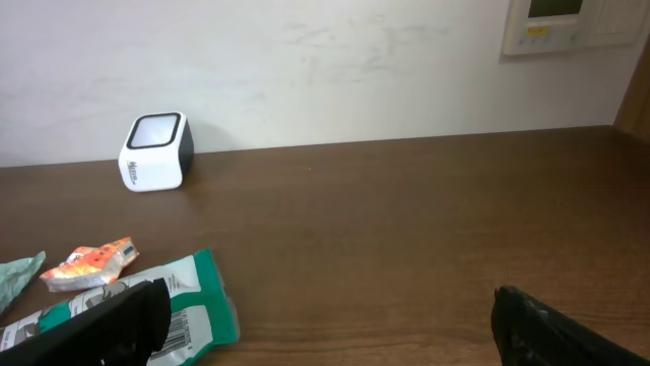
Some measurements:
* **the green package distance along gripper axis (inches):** 4.9
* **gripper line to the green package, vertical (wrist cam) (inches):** down by 6.0
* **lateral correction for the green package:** left
